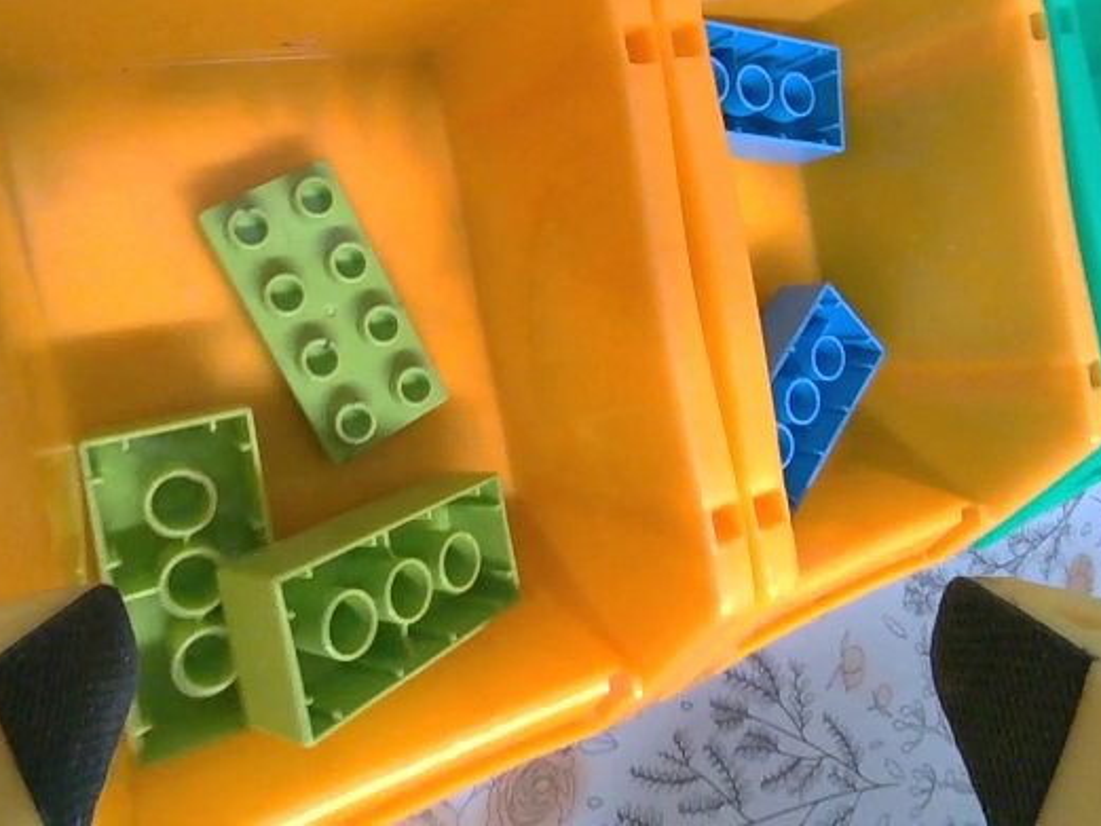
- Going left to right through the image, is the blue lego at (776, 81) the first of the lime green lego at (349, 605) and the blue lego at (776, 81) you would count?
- No.
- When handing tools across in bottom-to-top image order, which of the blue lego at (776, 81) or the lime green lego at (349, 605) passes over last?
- The blue lego.
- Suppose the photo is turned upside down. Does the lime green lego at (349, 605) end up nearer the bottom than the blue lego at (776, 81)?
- No.
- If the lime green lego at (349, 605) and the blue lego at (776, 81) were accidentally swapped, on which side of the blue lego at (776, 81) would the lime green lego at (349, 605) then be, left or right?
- Right.
